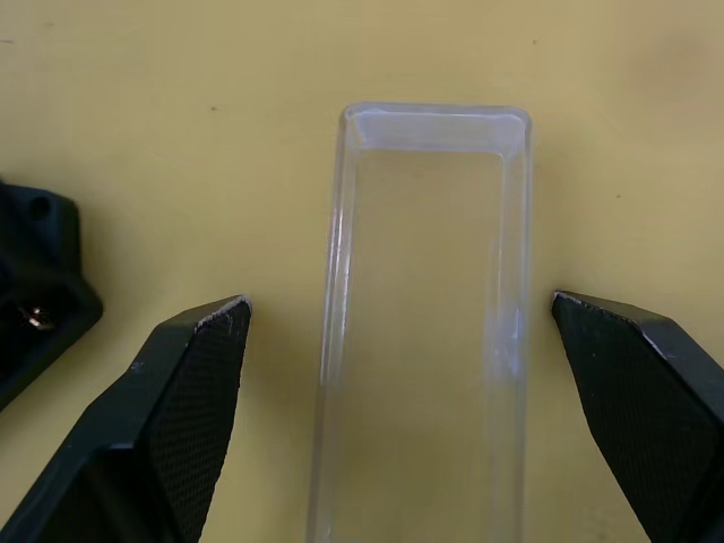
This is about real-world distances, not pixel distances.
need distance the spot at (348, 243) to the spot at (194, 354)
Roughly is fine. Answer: Around 4 cm.
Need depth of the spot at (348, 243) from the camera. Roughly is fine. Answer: Around 10 cm.
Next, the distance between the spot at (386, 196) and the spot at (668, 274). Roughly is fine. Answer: Around 7 cm.
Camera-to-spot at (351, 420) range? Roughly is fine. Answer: Around 10 cm.
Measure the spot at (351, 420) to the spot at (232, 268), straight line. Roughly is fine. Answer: Around 4 cm.
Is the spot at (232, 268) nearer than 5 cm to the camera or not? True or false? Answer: False.
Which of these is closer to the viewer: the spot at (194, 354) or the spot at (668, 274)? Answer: The spot at (194, 354).
